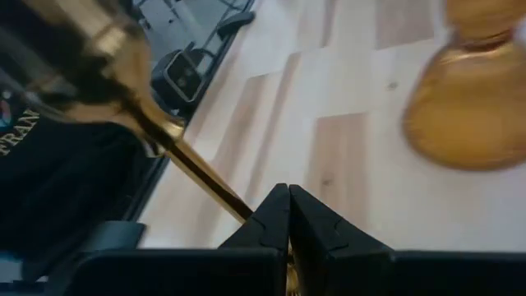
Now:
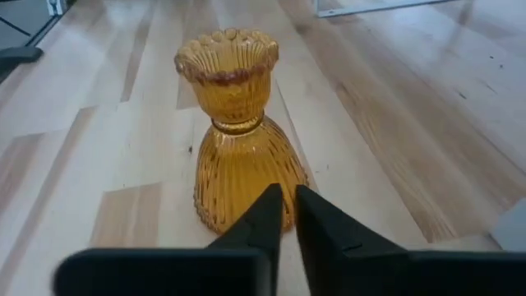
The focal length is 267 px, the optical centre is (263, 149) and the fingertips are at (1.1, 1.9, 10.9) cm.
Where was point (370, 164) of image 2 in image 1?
out of view
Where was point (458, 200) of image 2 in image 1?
out of view
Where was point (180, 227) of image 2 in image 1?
[389, 150]
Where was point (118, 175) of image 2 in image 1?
[328, 105]
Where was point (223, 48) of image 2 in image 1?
out of view
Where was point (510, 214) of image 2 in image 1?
out of view
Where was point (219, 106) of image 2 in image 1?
[470, 18]
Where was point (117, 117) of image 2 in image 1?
[320, 59]
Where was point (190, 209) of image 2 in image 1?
[397, 136]
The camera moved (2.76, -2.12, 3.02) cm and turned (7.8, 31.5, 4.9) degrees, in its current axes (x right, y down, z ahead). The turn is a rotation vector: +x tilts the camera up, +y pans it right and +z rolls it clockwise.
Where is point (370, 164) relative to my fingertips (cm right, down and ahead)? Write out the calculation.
Match in image 1: out of view, so can't triangulate
Depth ≈ 16.6 cm
Right of the camera = (x - centre x) * depth / focal length = (370 - 263) * 16.6 / 267 = 6.7 cm
Down from the camera = (y - centre y) * depth / focal length = (164 - 149) * 16.6 / 267 = 0.9 cm
From the fingertips = (right, down, depth) - fingertips = (6.7, 0.9, 16.6) - (1.1, 1.9, 10.9) = (5.6, -1.0, 5.7) cm
If I closed now, would that point be between the fingertips? no
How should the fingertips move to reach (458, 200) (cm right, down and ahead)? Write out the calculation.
Match in image 1: out of view, so can't triangulate
Depth ≈ 14.5 cm
Right of the camera = (x - centre x) * depth / focal length = (458 - 263) * 14.5 / 267 = 10.6 cm
Down from the camera = (y - centre y) * depth / focal length = (200 - 149) * 14.5 / 267 = 2.8 cm
From the fingertips = (right, down, depth) - fingertips = (10.6, 2.8, 14.5) - (1.1, 1.9, 10.9) = (9.5, 0.9, 3.6) cm
If I closed now, would that point be between the fingertips? no
